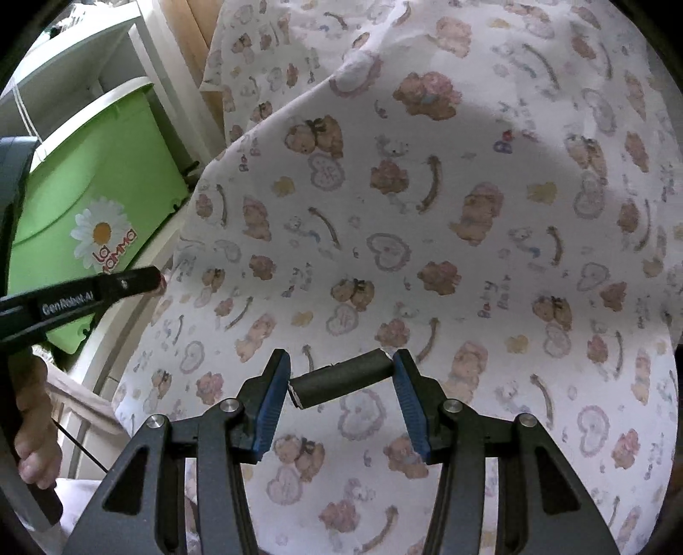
> Estimate the physical length of the dark tube at column 341, row 378 from the picture. [meters]
0.045
> More than 0.03 metres wide: is that true of the dark tube at column 341, row 378? Write 1 for yes and 0 for no.
0
> How far back from the lens is the dark tube at column 341, row 378, in meters?
0.109
